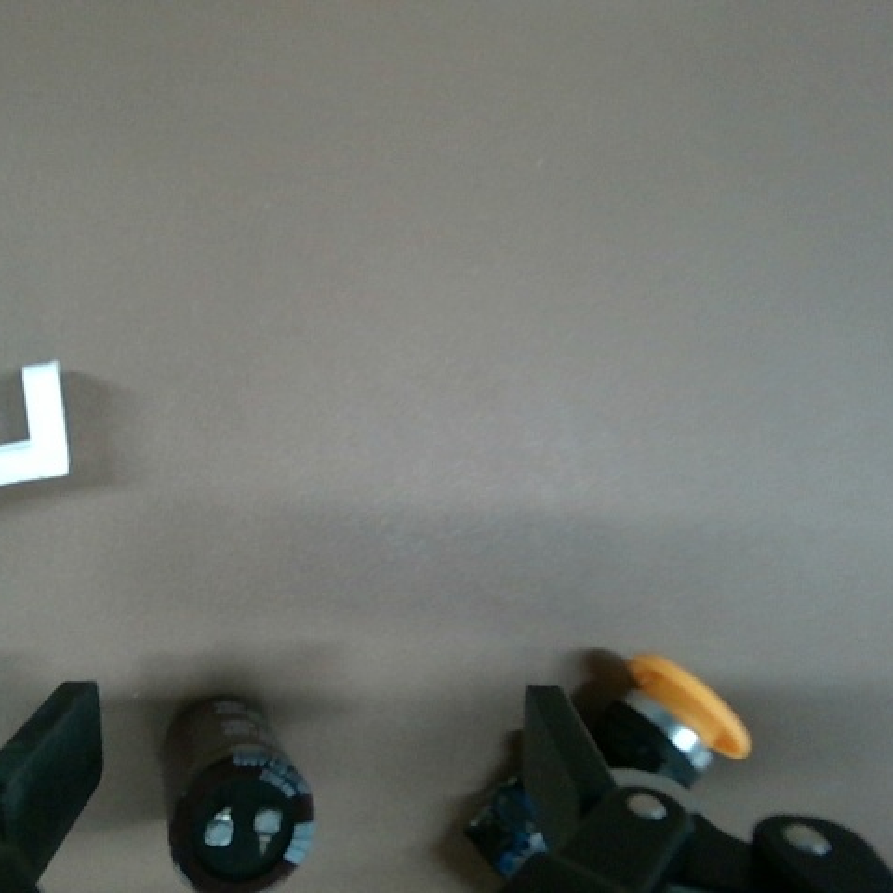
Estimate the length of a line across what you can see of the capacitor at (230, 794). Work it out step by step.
True span ≈ 2.8 cm
Edges: (172, 794), (309, 794)
Apparent span = 309 - 172 = 137 px
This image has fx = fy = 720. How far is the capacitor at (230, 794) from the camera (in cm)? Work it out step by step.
Distance from the camera = focal length × true span / apparent span = 720 × 2.8 / 137 = 14.7 cm
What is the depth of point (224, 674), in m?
0.19
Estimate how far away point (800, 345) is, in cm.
25.2
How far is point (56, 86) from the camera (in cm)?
18.1
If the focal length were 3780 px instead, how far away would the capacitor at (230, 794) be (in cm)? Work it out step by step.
Distance from the camera = focal length × true span / apparent span = 3780 × 2.8 / 137 = 77.3 cm
